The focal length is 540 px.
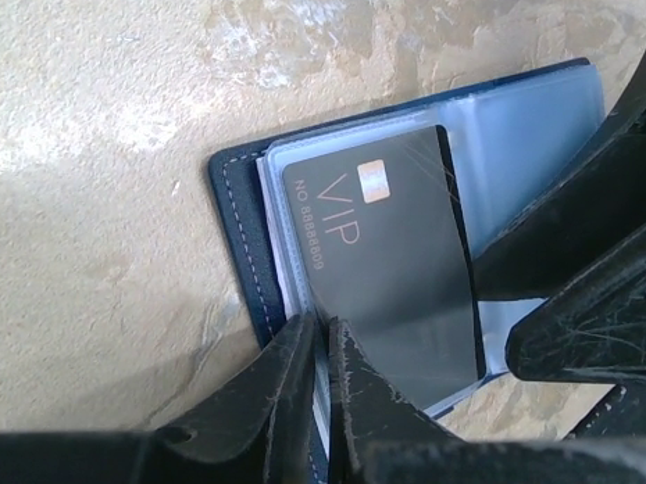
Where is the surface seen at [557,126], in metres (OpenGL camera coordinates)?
(0.084, 0.041, -0.190)

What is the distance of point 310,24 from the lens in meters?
0.155

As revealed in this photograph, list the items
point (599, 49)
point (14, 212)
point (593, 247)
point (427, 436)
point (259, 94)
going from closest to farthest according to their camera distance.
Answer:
point (427, 436) < point (14, 212) < point (259, 94) < point (593, 247) < point (599, 49)

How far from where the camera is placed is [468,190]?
17.0cm

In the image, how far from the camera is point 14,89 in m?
0.116

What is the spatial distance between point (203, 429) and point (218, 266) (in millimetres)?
68

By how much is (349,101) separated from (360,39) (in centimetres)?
2.0

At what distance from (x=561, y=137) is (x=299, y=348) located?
131 millimetres

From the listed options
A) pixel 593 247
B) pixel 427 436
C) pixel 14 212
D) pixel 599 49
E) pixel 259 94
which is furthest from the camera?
pixel 599 49

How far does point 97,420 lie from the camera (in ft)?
0.415

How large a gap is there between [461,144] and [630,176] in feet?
0.171

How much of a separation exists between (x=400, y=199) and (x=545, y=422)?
0.129 metres

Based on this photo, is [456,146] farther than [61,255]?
Yes

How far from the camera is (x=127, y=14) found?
0.128m

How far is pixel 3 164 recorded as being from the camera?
0.116 meters

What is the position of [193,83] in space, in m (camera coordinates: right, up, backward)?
(-0.032, 0.040, -0.137)

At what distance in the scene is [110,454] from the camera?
0.033 meters

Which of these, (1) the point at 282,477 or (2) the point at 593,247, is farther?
(2) the point at 593,247

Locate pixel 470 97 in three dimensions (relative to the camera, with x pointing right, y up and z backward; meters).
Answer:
(0.047, 0.046, -0.172)

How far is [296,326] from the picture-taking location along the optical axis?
5.34 inches

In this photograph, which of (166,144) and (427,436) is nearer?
(427,436)

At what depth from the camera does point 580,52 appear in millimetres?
227

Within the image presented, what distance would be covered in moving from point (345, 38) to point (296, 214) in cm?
5.8
